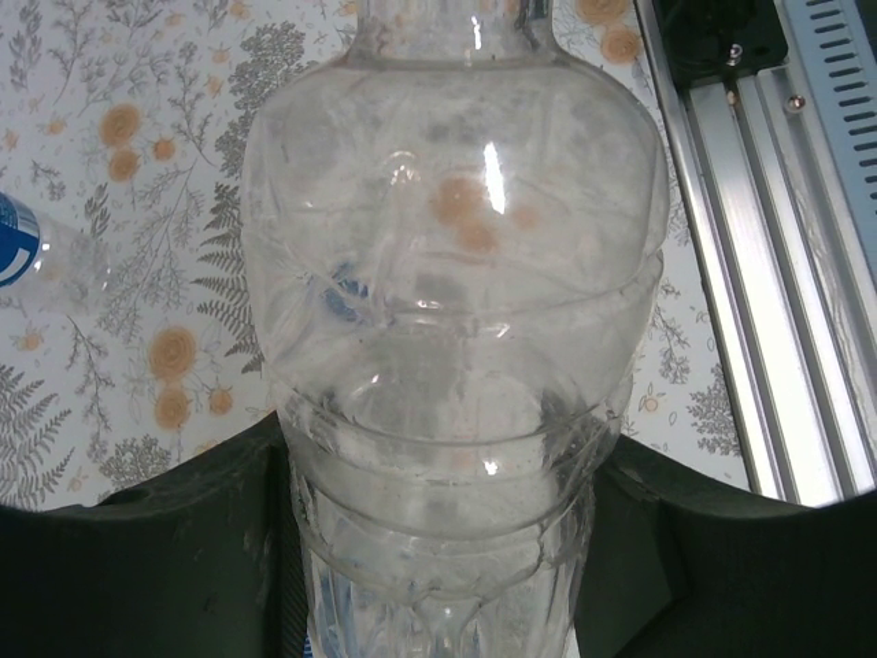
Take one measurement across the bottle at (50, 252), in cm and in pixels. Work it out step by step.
Actual size: about 6.1 cm
Endpoints: (33, 302), (61, 223)
Size in the image = sqrt((61 - 33)^2 + (302 - 223)^2) = 84 px
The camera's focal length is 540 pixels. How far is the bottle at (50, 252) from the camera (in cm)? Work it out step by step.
Distance = focal length * actual size / size in the image = 540 * 6.1 / 84 = 39.2 cm
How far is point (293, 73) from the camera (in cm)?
43.3
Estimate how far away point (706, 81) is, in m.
0.36
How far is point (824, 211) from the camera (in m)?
0.33
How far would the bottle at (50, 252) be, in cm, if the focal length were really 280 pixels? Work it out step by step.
Distance = focal length * actual size / size in the image = 280 * 6.1 / 84 = 20.3 cm
